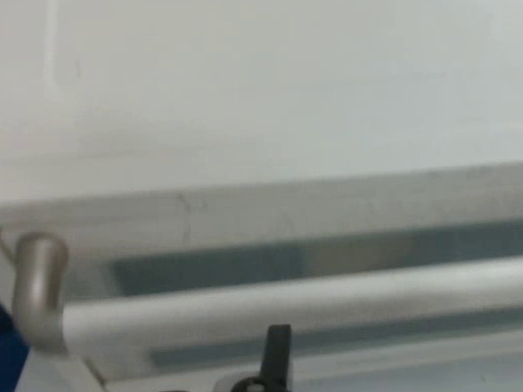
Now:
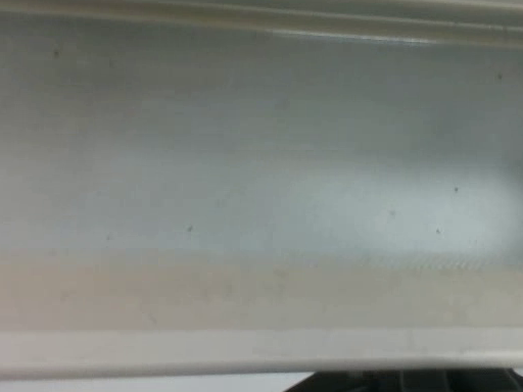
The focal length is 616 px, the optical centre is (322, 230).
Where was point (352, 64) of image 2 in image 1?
[386, 384]
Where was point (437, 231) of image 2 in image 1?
out of view
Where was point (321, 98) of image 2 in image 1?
out of view
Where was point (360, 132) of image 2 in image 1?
out of view
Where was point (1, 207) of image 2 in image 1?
out of view
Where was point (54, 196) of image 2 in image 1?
out of view
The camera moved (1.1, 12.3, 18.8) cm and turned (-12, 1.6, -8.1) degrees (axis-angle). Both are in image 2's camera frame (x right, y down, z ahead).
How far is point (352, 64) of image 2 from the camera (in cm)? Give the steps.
In image 1: (386, 384)
Lens distortion: small
Corrected for the turn = (386, 384) rotated by (12, -1.6, 8.1) degrees = (354, 258)
Shift in y = 258 - 64 = 194 px
Pixels from centre = 258 - 230 = 28 px
Depth = (focal length · move down - pixels from centre · move ahead) / shift = (616 · 12.3 - 28 · 18.8) / 194 = (7576.8 - 526.4) / 194 = 7050.4 / 194 = 36.3 cm
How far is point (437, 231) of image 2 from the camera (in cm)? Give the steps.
In image 1: out of view, so can't triangulate
Depth by eye ≈ 34.5 cm
